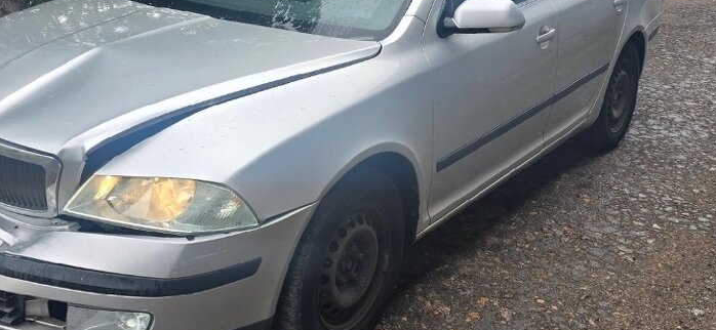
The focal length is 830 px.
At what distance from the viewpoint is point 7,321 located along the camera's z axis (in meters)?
2.44

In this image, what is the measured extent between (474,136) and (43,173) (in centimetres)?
176

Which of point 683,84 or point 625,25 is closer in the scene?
point 625,25

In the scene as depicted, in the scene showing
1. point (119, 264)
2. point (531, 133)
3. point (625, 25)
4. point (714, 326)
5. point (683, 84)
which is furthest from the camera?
point (683, 84)

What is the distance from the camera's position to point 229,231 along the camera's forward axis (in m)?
2.40

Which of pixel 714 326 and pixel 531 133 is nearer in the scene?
pixel 714 326

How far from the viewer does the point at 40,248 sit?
2.37 m

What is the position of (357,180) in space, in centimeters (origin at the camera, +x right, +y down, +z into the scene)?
(0, 5, 283)

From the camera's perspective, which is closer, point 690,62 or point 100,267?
point 100,267

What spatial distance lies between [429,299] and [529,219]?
102 cm

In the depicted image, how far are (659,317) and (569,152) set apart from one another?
195 centimetres

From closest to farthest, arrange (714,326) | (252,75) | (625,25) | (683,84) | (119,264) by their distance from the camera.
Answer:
(119,264) → (252,75) → (714,326) → (625,25) → (683,84)

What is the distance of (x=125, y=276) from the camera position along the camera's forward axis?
232 cm

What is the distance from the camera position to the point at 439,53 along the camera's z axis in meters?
3.18

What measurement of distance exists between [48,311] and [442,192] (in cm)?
159

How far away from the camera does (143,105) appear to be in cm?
253

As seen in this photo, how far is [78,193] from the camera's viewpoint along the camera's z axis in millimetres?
2387

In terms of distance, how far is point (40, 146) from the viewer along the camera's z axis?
2412mm

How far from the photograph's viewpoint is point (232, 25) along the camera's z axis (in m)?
3.21

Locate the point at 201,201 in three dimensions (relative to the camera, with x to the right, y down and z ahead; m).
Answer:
(-0.44, 0.10, 2.37)

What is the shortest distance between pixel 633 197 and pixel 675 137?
1.17m

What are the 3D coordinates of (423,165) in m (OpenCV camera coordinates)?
(0.25, 0.00, 3.14)

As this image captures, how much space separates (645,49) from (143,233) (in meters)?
3.97
